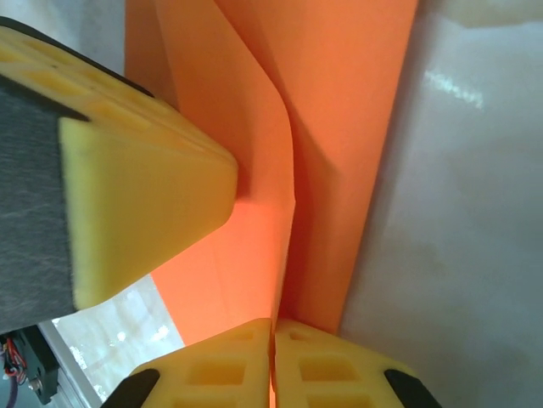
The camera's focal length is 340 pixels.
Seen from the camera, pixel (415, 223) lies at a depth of 7 cm.
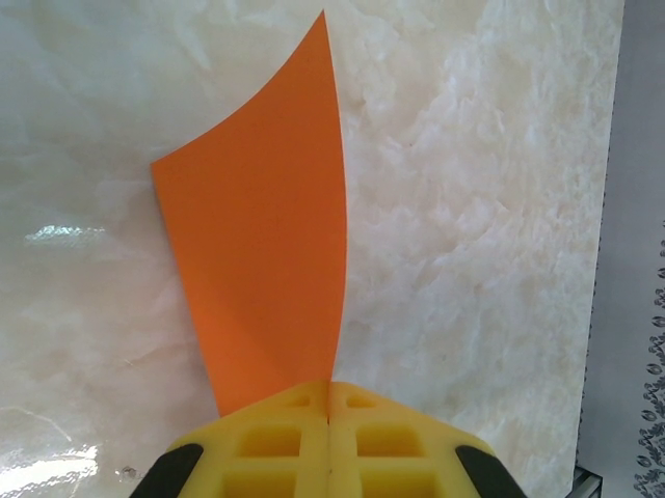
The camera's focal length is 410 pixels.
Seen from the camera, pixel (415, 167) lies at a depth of 24 cm.
